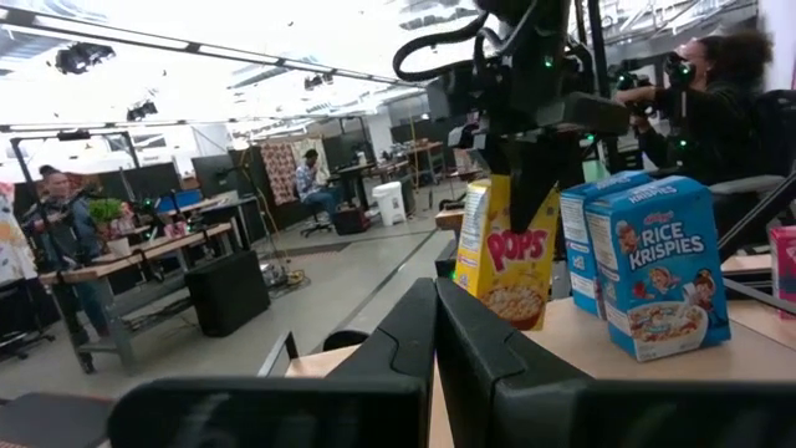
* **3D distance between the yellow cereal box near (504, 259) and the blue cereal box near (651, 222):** 109 mm
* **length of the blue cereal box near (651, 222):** 128 mm
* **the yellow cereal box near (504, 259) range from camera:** 332 mm
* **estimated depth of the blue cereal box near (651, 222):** 290 mm
